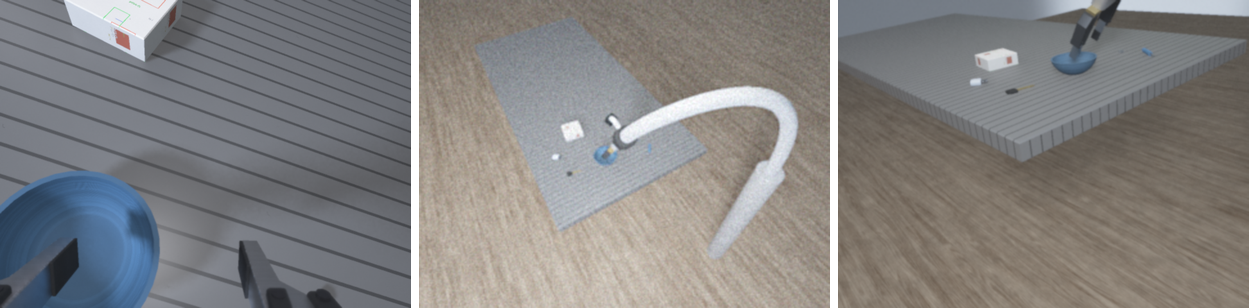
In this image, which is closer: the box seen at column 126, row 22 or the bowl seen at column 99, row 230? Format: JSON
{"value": "bowl"}
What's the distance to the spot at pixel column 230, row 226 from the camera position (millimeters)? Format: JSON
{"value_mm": 168}
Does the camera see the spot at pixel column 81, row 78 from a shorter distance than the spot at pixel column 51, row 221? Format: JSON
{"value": false}
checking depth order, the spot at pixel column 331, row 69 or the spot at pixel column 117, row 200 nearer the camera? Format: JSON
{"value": "spot at pixel column 117, row 200"}
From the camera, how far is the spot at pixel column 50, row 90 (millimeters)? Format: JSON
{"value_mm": 180}
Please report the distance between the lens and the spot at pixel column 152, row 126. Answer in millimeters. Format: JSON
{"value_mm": 185}
